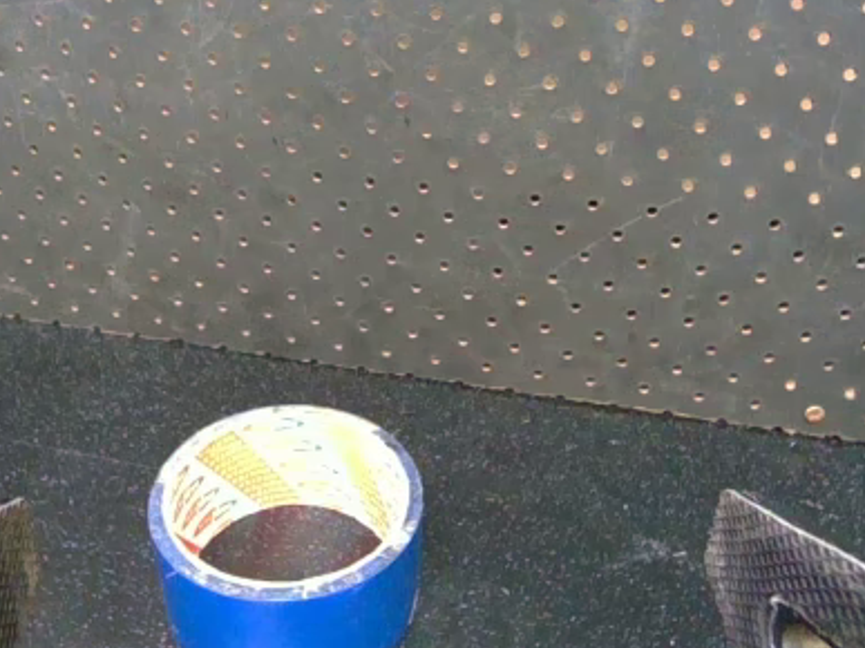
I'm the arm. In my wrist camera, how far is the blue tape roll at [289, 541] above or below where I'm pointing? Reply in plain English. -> Offset is 156 millimetres down.
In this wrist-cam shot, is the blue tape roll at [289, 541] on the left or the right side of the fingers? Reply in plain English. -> I'd say left.
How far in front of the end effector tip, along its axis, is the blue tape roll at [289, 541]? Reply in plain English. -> About 134 millimetres.
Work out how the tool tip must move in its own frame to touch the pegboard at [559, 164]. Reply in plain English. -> The gripper should go 77 millimetres right, 34 millimetres down and 238 millimetres forward.
